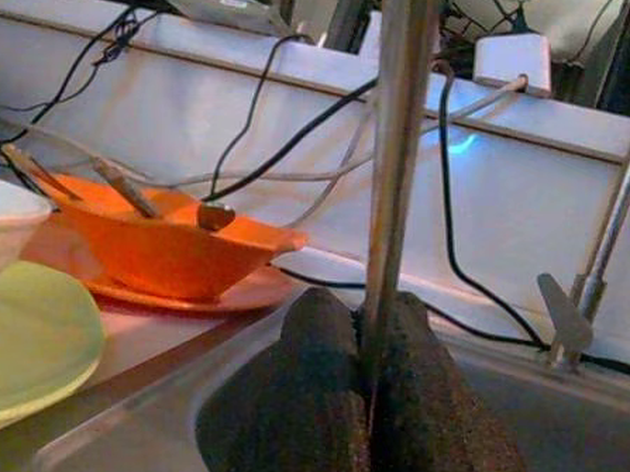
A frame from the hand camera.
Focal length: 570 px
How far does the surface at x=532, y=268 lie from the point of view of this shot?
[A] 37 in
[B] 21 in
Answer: B
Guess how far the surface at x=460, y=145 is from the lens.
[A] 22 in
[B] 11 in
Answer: A
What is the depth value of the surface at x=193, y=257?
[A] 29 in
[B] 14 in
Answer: B
